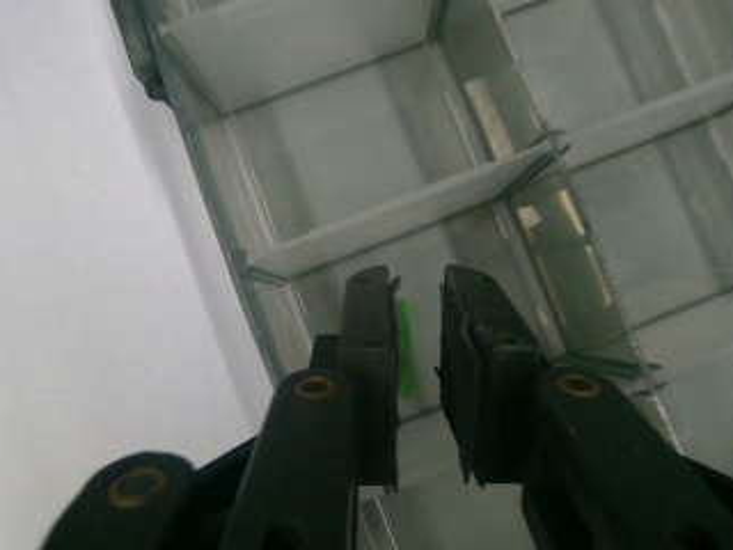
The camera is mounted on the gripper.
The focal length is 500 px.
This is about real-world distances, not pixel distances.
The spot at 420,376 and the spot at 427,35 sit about 0.09 metres from each other.
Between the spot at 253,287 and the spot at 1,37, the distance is 0.12 metres.
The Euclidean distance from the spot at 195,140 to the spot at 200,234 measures 0.04 metres.
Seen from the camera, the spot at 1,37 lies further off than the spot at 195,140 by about 0.04 metres.
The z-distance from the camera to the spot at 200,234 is 0.14 metres.
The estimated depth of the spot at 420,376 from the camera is 0.12 metres.
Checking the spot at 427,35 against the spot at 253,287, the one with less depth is the spot at 253,287.
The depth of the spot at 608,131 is 0.10 metres.
